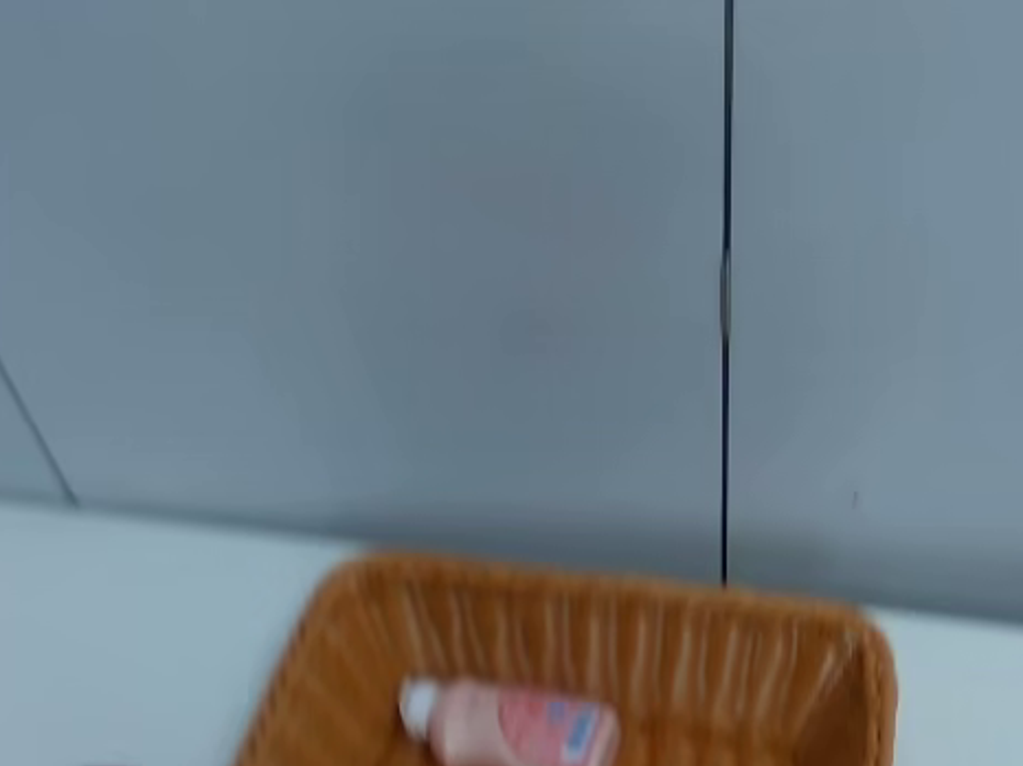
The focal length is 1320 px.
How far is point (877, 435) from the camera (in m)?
0.689
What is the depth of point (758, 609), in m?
0.651
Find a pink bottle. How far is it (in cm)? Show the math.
Location: (545, 745)
Edges: (403, 714), (610, 761)
Apparent size = √((610 - 403)² + (761 - 714)²) = 212 px
True size ≈ 11.3 cm
Distance = focal length · true size / apparent size = 1320 · 11.3 / 212 = 70.4 cm
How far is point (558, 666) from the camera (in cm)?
69.3
